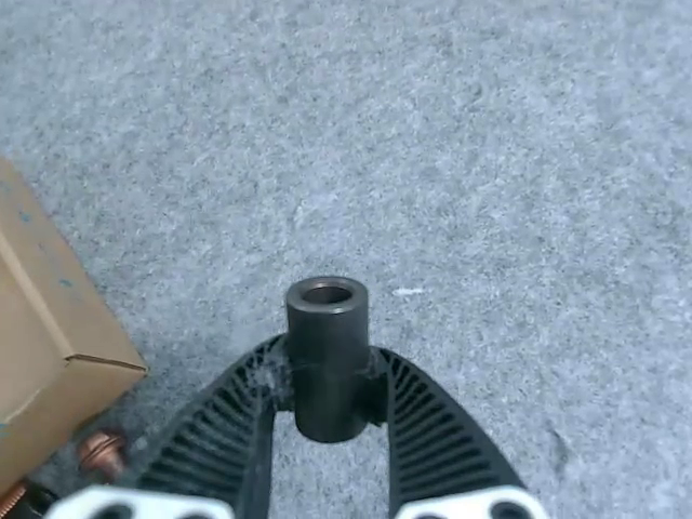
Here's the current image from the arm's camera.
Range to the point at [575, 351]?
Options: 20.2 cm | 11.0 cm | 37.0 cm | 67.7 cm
20.2 cm
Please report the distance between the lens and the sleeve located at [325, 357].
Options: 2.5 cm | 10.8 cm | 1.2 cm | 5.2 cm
10.8 cm
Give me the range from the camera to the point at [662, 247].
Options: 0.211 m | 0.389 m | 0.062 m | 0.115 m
0.211 m
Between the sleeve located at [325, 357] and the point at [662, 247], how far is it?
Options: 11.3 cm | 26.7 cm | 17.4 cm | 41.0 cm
17.4 cm
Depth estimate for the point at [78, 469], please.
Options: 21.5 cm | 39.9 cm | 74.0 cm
21.5 cm
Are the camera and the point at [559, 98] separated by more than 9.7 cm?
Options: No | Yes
Yes
